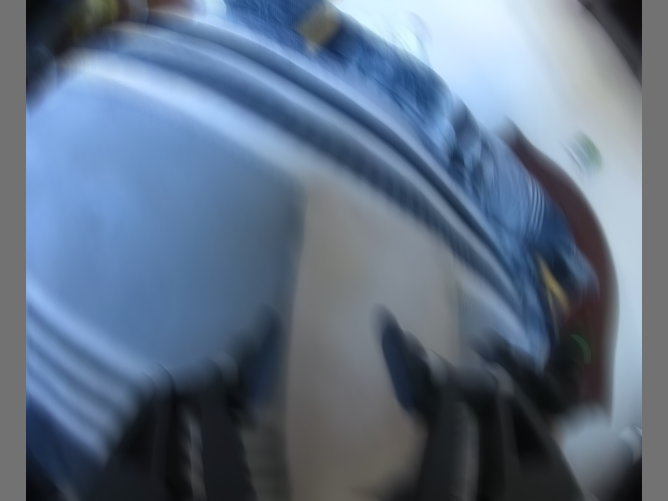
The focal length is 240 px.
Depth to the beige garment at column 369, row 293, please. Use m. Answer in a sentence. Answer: The beige garment at column 369, row 293 has a depth from the camera of 0.215 meters.
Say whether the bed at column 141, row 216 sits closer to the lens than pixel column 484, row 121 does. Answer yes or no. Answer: Yes.
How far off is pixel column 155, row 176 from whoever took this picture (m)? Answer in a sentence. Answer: Looking through the camera, pixel column 155, row 176 is about 0.166 meters away.
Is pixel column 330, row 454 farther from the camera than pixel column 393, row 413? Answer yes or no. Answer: No.
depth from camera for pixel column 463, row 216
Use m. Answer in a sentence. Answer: Along the camera's viewing axis, pixel column 463, row 216 is 0.595 meters out.
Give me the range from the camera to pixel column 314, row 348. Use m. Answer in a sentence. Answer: The camera sees pixel column 314, row 348 at a depth of 0.172 meters.
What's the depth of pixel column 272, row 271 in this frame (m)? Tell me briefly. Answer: The depth of pixel column 272, row 271 is 0.208 meters.
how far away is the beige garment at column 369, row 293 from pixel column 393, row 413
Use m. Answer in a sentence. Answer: The estimated distance from the beige garment at column 369, row 293 to pixel column 393, row 413 is 0.122 meters.
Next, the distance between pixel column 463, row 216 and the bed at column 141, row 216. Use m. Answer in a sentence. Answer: The distance from pixel column 463, row 216 to the bed at column 141, row 216 is 0.705 meters.
